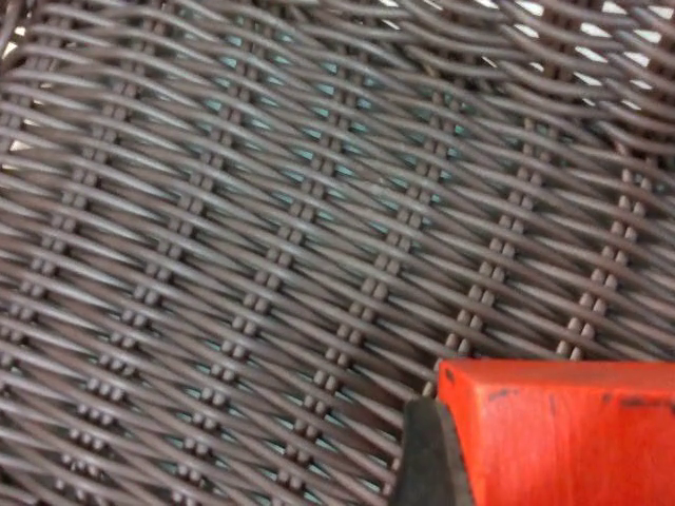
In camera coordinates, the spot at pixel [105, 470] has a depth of 14.0 centimeters.
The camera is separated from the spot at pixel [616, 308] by 13.7 centimeters.
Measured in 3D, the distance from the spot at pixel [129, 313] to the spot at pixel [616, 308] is 10.6 centimeters.
